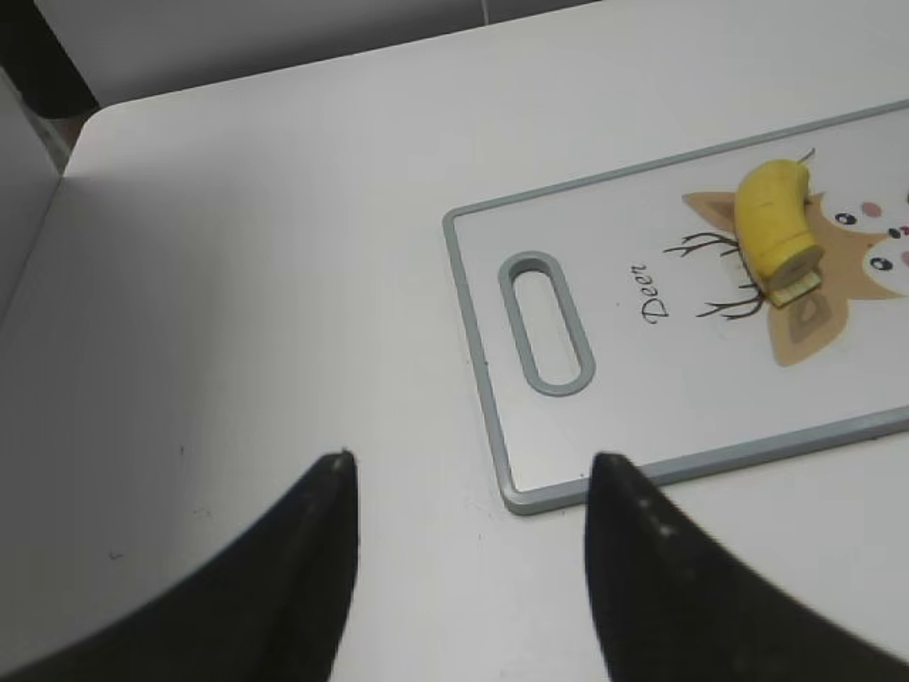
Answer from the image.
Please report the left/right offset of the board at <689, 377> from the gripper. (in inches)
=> right: 4.7
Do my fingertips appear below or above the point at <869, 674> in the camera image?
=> above
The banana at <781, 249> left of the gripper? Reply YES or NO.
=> NO
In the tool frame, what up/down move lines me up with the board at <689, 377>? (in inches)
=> down: 3.4
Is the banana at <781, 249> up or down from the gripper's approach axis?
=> down
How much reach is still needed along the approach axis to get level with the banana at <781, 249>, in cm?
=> 27.1
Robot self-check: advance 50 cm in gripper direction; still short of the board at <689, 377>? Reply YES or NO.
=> NO
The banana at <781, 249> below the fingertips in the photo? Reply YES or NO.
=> NO
